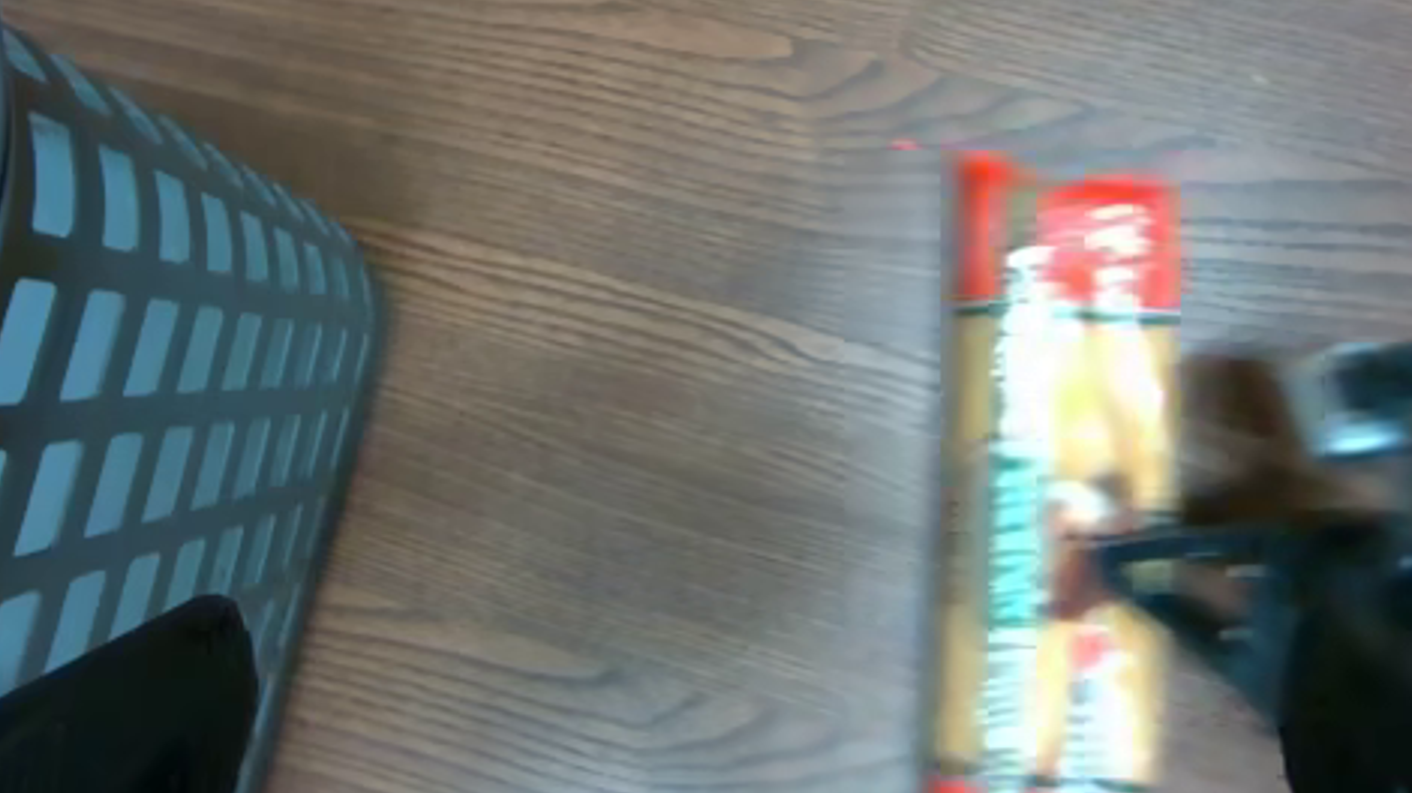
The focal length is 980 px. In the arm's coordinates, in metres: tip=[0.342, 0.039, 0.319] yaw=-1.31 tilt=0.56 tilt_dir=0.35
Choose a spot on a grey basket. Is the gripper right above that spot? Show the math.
Grey basket: at (28, 370)
Where the gripper would land: (789, 462)
Gap right in the picture ≈ -0.158 m
Gap up in the picture ≈ 0.029 m
Picture right, in the arm's axes = (cos(yaw), sin(yaw)) = (cos(-1.31), sin(-1.31)) = (0.258, -0.966)
Picture up, in the arm's axes = (-sin(yaw), cos(yaw)) = (0.966, 0.258)
Move = gap right × picture right + gap up × picture up = -0.158 × (0.258, -0.966) + 0.029 × (0.966, 0.258) = (-0.013, 0.160) m
Goal = tip + move = (0.342, 0.039) + (-0.013, 0.160) = (0.329, 0.199) m
Distance to move = √((-0.013)² + 0.160²) = 0.161 m
Lined up (within 0.02 m)? 0.161 ≥ 0.02, so no
